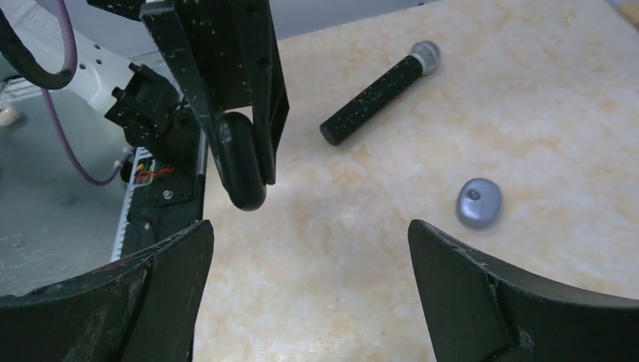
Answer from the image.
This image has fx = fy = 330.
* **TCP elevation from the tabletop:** 25.6 centimeters.
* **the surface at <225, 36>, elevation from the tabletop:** 27.3 centimeters.
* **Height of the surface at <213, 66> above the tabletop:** 25.4 centimeters.
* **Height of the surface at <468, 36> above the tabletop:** 0.0 centimeters.
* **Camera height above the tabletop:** 39.2 centimeters.
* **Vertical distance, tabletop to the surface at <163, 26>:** 29.5 centimeters.
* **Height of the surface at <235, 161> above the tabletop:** 23.3 centimeters.
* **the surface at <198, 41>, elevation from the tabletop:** 27.5 centimeters.
